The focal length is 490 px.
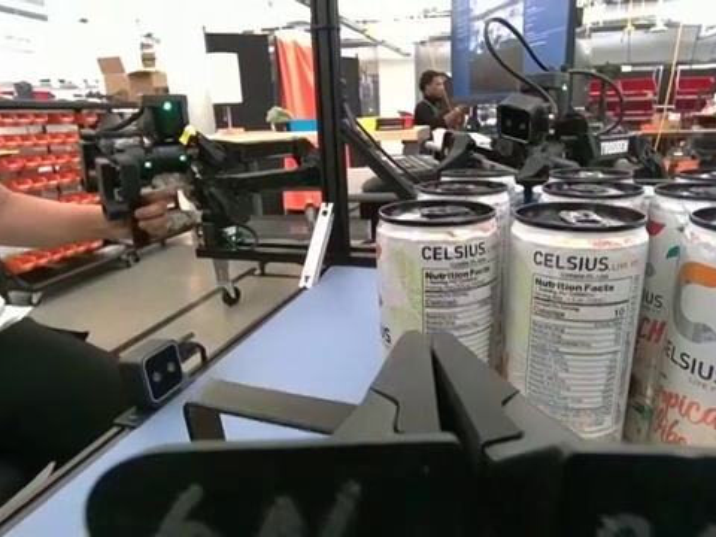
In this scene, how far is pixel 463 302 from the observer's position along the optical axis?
0.702 ft

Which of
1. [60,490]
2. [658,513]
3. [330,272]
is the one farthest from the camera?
[330,272]

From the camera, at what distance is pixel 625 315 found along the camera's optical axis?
20.6 centimetres

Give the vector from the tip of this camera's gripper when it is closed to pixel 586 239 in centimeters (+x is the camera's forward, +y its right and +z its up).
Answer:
(8.6, 7.7, 3.1)

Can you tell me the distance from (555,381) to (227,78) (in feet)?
15.526

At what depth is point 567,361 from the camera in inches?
8.34

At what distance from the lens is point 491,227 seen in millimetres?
216

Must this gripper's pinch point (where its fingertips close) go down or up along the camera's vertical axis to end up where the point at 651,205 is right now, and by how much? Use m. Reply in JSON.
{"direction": "up", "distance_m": 0.054}

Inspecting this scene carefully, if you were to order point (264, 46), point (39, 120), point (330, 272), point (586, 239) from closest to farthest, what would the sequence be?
point (586, 239) → point (330, 272) → point (39, 120) → point (264, 46)

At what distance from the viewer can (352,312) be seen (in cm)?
73.0

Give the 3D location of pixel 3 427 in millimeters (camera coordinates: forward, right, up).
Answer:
(752, -529, -238)

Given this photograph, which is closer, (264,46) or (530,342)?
(530,342)

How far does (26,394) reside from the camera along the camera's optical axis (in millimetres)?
760

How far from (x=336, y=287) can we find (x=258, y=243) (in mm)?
283

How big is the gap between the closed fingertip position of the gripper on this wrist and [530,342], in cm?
12.8

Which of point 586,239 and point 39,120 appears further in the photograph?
point 39,120

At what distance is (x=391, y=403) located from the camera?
7.0cm

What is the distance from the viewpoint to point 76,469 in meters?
0.387

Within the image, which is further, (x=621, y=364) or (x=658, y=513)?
(x=621, y=364)

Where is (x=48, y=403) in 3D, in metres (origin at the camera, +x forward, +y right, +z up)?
(0.767, -0.473, -0.207)

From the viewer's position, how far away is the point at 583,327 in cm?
20.5

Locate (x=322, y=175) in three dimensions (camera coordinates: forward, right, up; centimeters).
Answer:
(87.4, -6.1, 16.7)

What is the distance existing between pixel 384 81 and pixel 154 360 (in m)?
4.831

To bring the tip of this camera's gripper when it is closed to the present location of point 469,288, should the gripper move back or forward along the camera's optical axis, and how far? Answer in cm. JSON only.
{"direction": "forward", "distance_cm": 10.4}

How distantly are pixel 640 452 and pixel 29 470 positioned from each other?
962 mm

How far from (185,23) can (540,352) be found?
16.626ft

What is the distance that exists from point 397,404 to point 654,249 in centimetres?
23.7
